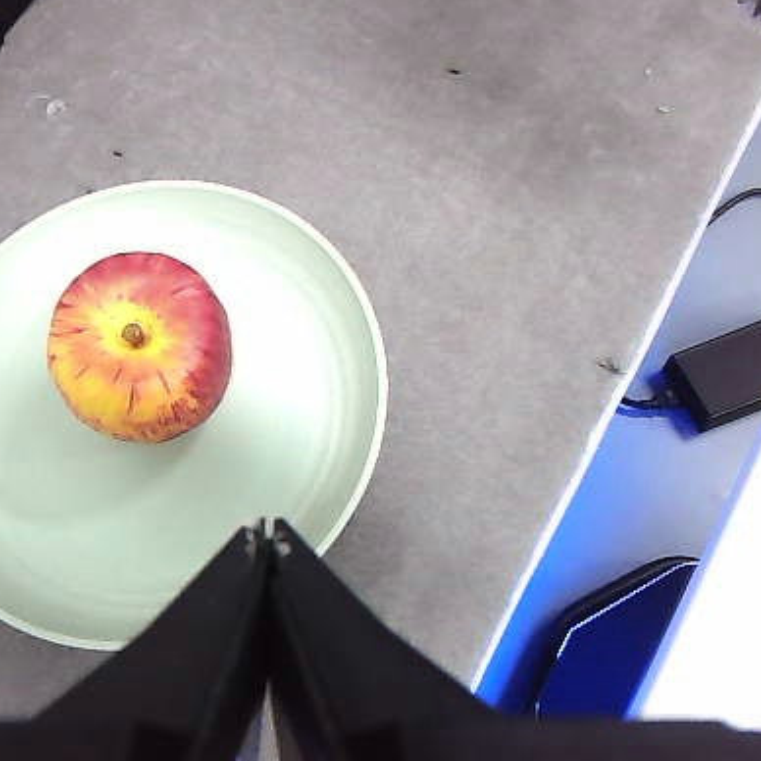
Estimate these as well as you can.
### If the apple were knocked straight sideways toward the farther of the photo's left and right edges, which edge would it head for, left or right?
right

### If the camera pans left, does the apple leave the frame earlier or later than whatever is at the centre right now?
later

